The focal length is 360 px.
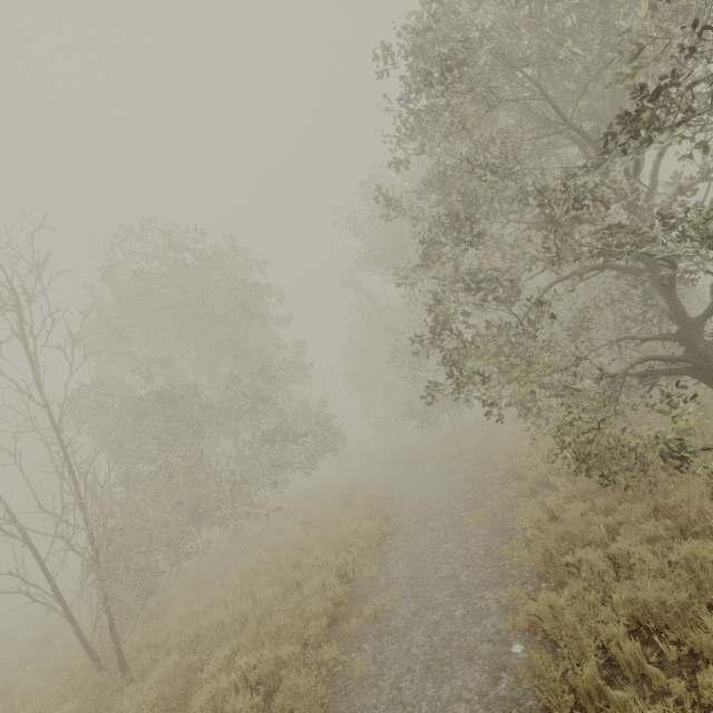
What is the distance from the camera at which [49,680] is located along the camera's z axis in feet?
27.0

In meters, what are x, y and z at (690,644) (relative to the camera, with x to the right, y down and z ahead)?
(3.78, 3.26, 4.04)

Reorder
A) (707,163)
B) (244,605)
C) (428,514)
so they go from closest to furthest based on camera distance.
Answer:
(707,163) < (244,605) < (428,514)

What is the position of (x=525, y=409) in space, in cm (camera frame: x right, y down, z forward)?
(479, 150, 1012)

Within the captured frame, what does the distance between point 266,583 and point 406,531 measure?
3957 millimetres

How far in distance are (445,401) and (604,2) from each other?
54.8ft

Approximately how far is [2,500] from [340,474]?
19234 millimetres

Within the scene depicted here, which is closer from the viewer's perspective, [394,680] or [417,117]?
[394,680]

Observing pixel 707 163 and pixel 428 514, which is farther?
pixel 428 514

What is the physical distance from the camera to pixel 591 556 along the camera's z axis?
5.38 meters

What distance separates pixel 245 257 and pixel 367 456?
15.2 meters

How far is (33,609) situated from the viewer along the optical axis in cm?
1445

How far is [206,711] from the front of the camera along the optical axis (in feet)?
16.8

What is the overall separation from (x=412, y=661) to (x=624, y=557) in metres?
3.69

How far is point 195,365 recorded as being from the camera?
1827 cm

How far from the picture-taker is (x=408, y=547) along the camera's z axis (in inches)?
363

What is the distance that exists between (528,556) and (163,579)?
43.5 feet

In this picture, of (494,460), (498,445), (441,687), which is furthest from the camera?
(498,445)

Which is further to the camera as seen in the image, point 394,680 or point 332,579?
point 332,579

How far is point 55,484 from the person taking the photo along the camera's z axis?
1062 inches

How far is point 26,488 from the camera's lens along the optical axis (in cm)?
2548

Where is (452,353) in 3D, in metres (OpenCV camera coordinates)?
(2.13, -0.06, 7.89)

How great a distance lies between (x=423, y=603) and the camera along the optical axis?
21.7ft
